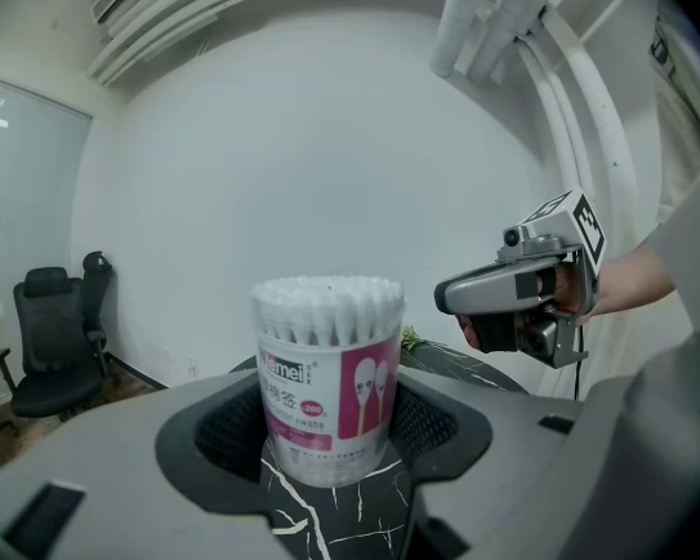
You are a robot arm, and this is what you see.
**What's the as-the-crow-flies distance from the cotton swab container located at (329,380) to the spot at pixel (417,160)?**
0.969 m.

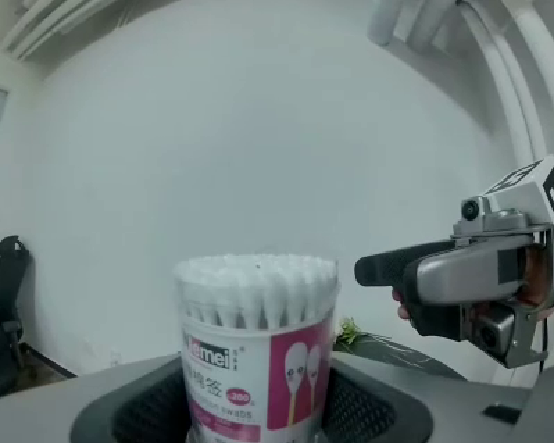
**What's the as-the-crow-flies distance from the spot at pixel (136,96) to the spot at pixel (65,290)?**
1.339 m.

